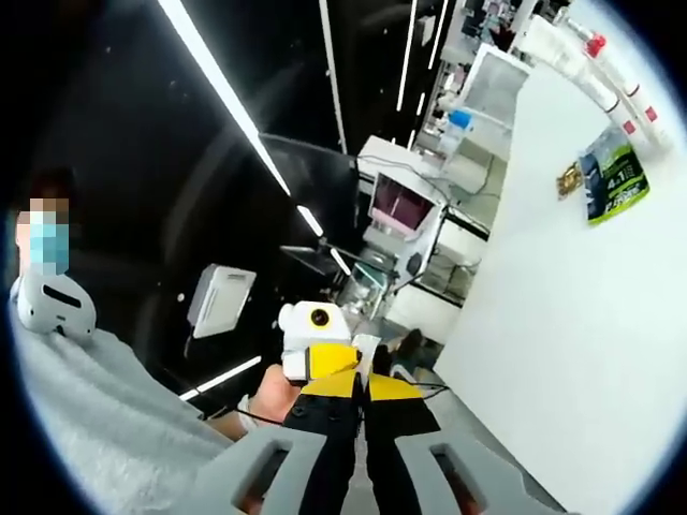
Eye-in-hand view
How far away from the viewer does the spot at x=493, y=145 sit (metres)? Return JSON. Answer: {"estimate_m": 2.15}
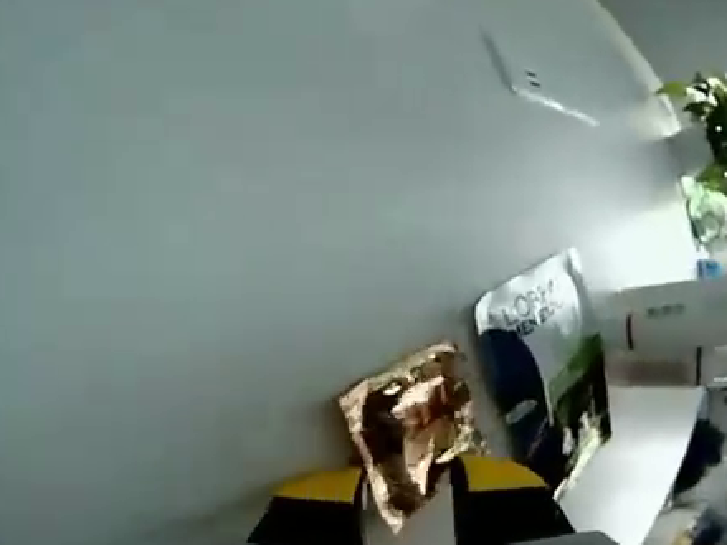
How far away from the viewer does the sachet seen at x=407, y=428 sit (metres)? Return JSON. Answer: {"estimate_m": 0.12}
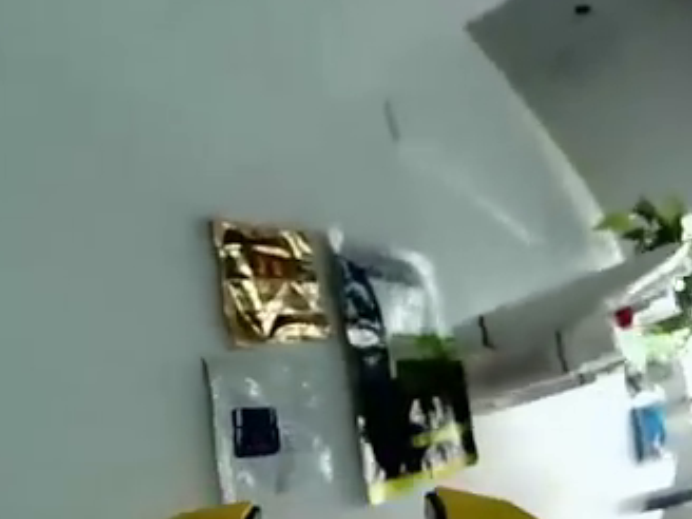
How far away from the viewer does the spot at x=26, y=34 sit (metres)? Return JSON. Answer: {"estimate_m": 0.16}
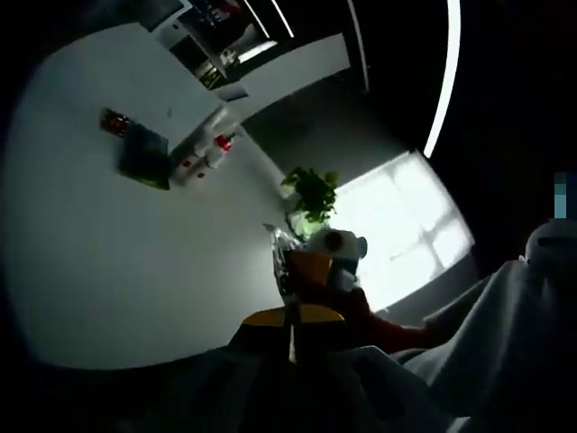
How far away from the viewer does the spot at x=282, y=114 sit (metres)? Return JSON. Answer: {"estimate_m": 3.35}
